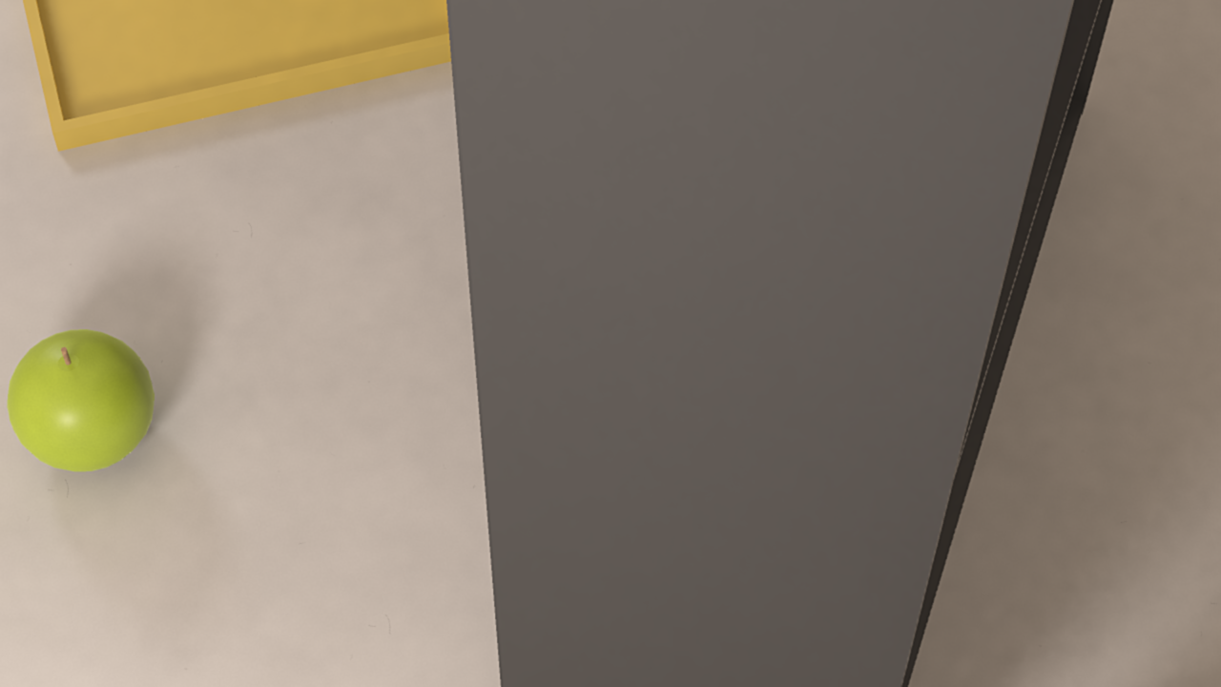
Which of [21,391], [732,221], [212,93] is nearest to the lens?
[732,221]

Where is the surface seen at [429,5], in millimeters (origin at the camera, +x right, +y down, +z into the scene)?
(-97, -182, 1170)

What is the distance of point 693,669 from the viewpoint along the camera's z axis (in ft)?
2.663

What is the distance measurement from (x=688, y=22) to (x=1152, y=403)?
1.812 ft

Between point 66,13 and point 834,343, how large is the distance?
26.45 inches

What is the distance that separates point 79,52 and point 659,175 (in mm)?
640

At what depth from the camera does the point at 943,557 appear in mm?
966

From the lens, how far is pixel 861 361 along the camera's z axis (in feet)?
2.049

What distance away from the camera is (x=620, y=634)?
81.0cm

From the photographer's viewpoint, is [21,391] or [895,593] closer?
[895,593]

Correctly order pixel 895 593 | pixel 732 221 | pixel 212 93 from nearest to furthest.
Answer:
pixel 732 221, pixel 895 593, pixel 212 93

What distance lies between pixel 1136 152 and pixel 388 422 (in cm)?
40.9

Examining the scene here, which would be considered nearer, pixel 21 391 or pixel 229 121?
pixel 21 391

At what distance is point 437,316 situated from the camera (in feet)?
3.457

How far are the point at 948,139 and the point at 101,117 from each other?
2.185 ft

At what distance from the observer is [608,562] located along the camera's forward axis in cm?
76.9

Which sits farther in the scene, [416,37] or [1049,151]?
[416,37]

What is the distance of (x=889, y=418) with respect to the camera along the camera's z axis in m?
0.642

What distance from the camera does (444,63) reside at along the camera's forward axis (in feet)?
3.773

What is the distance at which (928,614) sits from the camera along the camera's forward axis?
3.114 feet

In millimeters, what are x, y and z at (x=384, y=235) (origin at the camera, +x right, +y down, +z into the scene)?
(-112, -54, 1083)

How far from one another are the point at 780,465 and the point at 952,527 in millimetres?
313

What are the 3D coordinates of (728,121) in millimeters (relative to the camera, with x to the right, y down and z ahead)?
(30, -57, 563)
